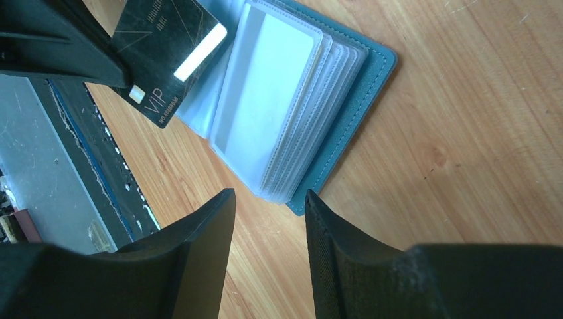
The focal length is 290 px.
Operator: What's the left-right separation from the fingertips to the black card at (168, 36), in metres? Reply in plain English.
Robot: 0.057 meters left, roughly.
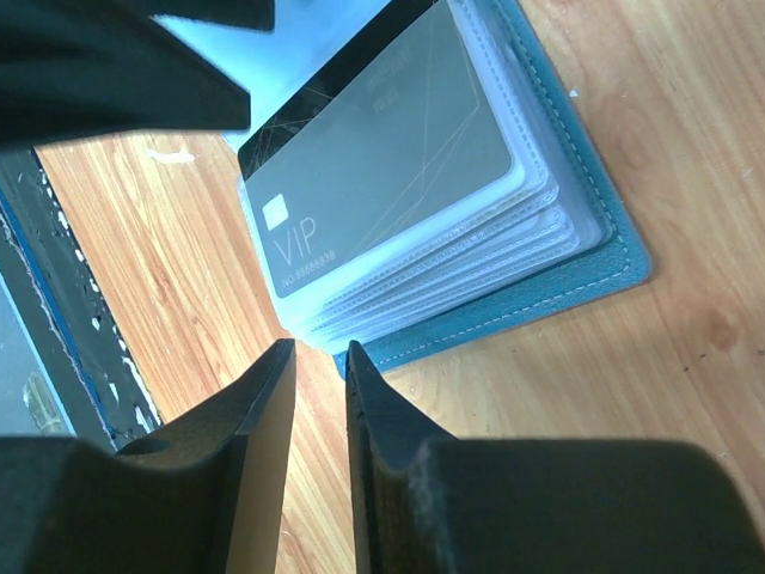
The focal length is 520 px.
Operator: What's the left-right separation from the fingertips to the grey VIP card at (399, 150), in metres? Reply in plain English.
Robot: 0.021 meters right, roughly.
